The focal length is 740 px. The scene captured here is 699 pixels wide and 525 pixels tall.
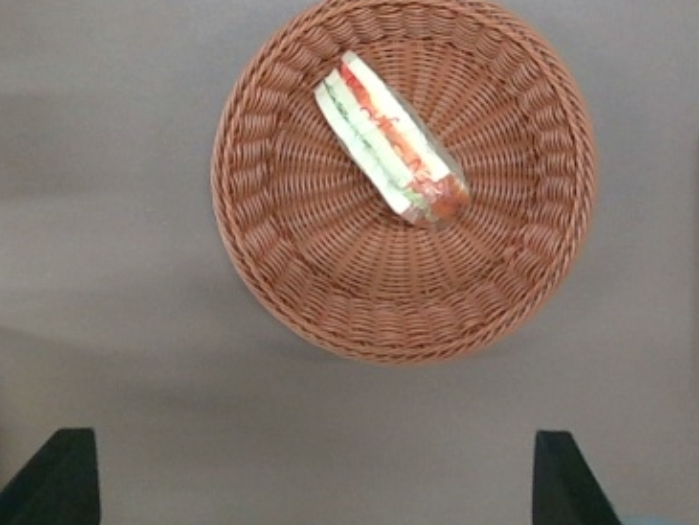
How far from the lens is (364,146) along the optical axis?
0.518m

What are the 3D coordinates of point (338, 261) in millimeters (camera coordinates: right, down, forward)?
(-9, -2, 618)

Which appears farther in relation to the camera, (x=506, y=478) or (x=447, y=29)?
(x=506, y=478)

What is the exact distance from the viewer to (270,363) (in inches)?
25.61

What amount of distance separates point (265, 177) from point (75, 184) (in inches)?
6.34

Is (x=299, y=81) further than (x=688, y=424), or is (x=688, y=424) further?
(x=688, y=424)

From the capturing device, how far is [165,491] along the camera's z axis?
2.220ft

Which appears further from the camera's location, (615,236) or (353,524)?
(353,524)

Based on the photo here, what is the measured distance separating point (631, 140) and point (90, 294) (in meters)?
0.473

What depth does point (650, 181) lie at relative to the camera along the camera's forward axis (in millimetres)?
613

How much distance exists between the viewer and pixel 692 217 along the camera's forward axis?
61.9 centimetres

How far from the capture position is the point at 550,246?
58.1 cm

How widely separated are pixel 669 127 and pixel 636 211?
7.5 centimetres

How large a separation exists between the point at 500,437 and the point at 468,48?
0.336 metres

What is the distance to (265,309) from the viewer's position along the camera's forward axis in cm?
64.1

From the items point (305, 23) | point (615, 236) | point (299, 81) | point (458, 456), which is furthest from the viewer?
point (458, 456)

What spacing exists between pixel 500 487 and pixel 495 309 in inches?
7.07

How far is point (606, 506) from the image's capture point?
11.9 cm

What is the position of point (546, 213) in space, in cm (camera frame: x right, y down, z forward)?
(15.8, -3.9, 58.8)

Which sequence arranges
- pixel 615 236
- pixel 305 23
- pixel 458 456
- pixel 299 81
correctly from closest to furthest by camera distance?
pixel 305 23 < pixel 299 81 < pixel 615 236 < pixel 458 456

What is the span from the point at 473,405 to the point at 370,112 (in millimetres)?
282

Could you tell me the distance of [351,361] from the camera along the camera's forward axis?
0.649 m

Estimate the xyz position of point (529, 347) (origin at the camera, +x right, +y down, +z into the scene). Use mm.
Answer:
(156, 73, 644)
